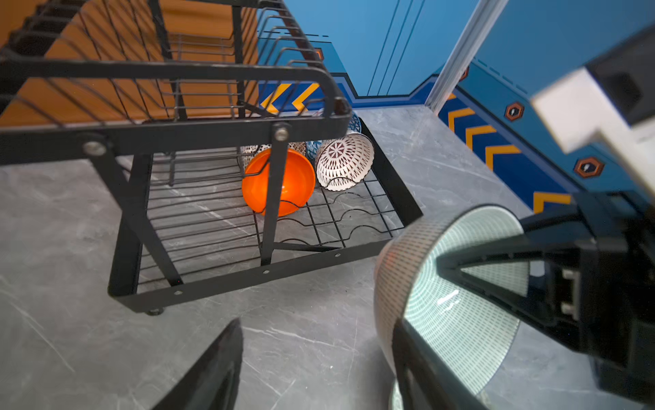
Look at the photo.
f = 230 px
**Checking alignment with the plain orange bowl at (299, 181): does the arm go left or right?**
Left.

